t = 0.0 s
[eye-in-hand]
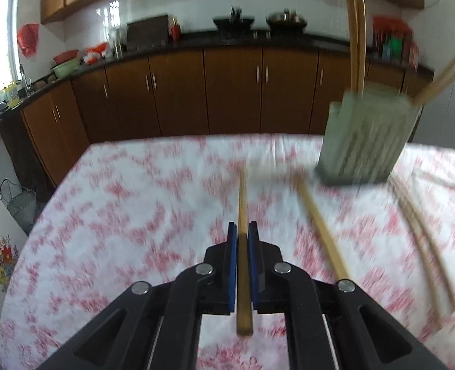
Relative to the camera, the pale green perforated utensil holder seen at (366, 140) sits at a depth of 0.216m.
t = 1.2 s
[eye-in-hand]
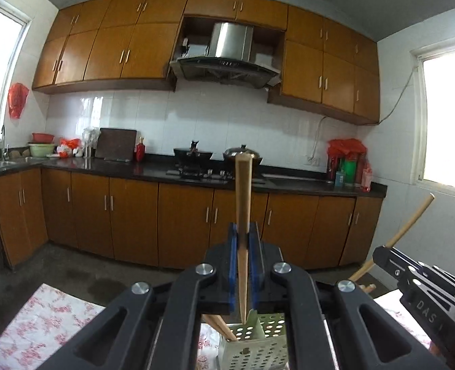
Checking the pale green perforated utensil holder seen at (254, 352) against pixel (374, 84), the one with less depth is the pale green perforated utensil holder seen at (254, 352).
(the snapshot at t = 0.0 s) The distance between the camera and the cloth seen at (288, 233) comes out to 0.223m.
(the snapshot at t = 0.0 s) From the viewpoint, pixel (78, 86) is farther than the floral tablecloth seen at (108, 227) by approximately 0.980m.
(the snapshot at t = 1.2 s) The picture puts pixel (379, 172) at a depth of 1.622m.
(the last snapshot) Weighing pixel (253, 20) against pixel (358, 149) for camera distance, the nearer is pixel (253, 20).
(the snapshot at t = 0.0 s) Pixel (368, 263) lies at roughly 0.178m from the camera.
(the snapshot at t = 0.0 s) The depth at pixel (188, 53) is 1.112m.
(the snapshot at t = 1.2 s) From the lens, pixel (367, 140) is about 1.808m away.
